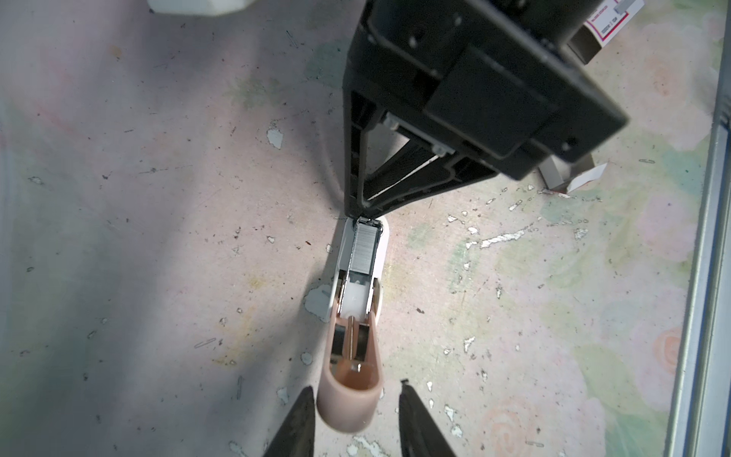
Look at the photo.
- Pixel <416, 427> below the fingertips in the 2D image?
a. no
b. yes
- b
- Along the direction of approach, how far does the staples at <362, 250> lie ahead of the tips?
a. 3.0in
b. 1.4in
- a
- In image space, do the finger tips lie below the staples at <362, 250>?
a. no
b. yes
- b
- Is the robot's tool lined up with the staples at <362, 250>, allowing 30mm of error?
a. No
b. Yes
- b
